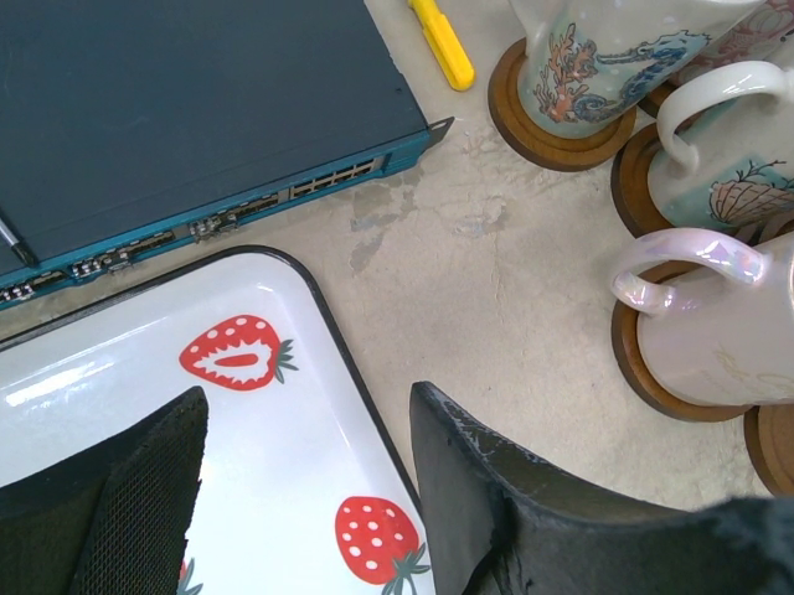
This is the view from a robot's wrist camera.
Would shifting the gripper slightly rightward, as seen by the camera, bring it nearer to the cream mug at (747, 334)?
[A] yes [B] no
A
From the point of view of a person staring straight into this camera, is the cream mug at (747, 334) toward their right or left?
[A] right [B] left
B
